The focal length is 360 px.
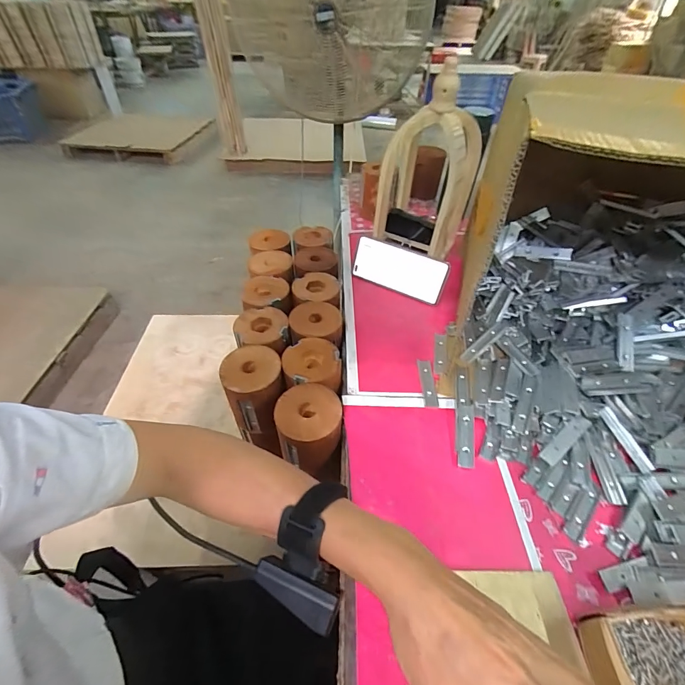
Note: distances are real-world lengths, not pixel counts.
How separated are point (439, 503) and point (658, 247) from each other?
1.712 ft

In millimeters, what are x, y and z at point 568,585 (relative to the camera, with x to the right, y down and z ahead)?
(211, 227, 334)

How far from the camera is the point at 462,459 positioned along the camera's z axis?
0.41 metres

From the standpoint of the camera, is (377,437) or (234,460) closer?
(234,460)

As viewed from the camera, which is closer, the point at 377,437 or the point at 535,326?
the point at 377,437

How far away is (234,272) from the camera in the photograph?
1.84 m

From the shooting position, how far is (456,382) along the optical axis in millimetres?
486

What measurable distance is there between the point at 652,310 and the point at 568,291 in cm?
10.5

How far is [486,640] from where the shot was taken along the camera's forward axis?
21.2 centimetres

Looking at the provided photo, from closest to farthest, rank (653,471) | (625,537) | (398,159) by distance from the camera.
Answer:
(625,537) < (653,471) < (398,159)

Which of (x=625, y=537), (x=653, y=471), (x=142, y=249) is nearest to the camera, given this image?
(x=625, y=537)

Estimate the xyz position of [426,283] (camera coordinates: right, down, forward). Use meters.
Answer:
(0.140, -0.099, 0.596)

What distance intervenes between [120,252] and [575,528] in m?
2.29

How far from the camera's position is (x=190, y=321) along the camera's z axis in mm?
958

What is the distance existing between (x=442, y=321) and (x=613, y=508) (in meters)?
0.31

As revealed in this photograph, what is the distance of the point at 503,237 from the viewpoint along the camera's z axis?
2.027 feet

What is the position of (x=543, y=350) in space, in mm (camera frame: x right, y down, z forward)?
(276, 12, 493)

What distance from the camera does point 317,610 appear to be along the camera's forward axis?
26.9cm

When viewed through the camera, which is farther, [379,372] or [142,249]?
[142,249]

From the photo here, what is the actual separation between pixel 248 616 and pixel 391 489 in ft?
0.71

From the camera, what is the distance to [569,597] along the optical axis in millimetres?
327

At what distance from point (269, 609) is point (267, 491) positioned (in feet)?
0.74

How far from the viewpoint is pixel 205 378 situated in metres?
0.83
